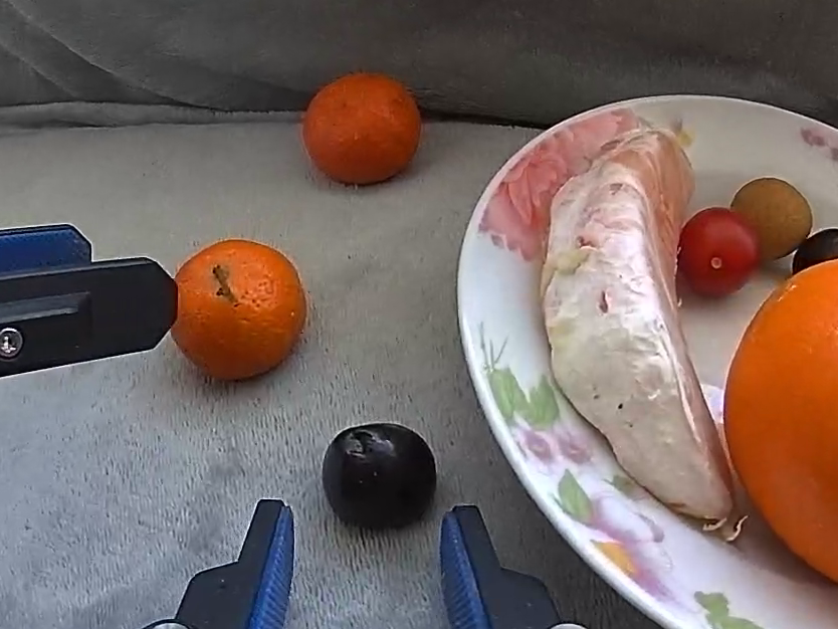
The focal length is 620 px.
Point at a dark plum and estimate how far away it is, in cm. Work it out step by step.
Position in the image: (379, 475)
Edge pixels: (322, 477), (437, 477)
Span in the image = 437 - 322 = 115 px
Actual span ≈ 2.4 cm
Distance from the camera = focal length · actual span / span in the image = 620 · 2.4 / 115 = 12.9 cm
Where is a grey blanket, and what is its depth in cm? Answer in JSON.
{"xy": [116, 536], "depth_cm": 14.2}
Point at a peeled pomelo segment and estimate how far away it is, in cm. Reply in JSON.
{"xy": [628, 325], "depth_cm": 10.9}
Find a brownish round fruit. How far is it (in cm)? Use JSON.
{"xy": [771, 219], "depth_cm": 14.5}
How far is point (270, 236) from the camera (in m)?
0.202
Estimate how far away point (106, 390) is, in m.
0.172
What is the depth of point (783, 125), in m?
0.159
